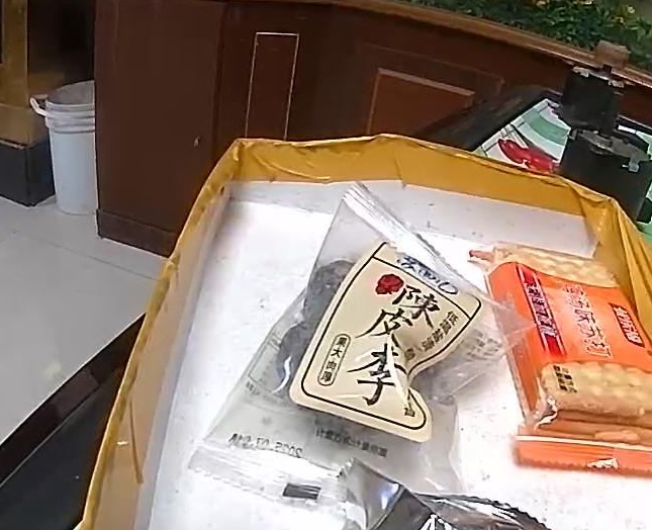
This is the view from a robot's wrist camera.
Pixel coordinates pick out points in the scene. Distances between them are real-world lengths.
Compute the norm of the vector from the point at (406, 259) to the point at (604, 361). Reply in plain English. Around 3.2 inches.
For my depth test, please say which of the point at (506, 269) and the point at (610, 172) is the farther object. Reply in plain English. The point at (610, 172) is the farther one.
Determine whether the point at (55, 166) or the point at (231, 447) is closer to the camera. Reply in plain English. Going with the point at (231, 447).
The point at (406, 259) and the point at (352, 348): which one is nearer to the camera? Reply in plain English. That would be the point at (352, 348).
